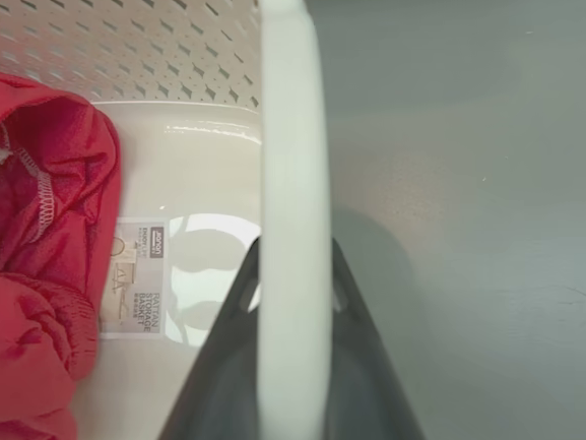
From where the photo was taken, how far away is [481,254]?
220mm

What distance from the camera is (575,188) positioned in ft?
0.725

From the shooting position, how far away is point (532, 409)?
21.1cm

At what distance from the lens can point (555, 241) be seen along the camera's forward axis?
21.8cm
